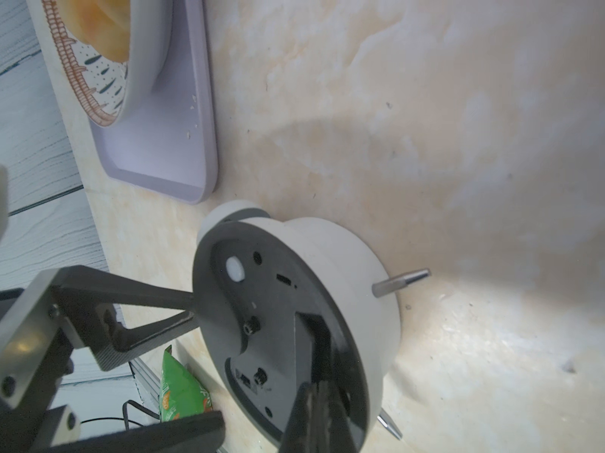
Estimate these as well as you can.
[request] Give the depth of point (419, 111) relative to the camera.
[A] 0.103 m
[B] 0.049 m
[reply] A
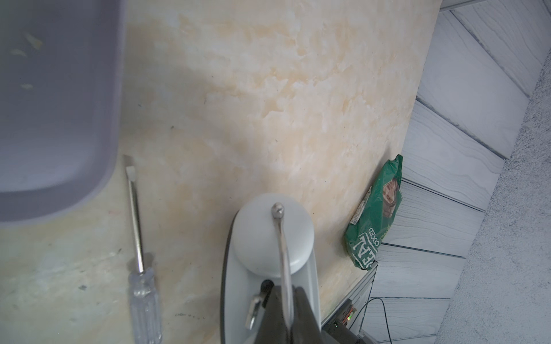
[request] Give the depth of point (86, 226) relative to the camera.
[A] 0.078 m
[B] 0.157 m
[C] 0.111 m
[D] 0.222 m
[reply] C
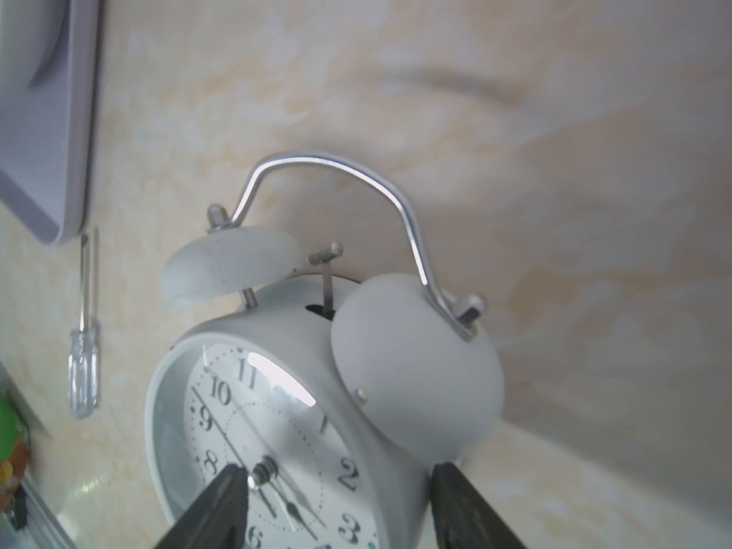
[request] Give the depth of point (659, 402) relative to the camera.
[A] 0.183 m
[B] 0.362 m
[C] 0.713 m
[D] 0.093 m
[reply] D
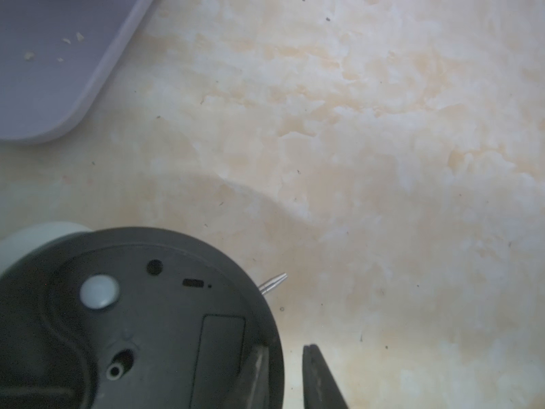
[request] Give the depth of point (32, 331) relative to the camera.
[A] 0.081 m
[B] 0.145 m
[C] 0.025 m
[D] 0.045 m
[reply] A
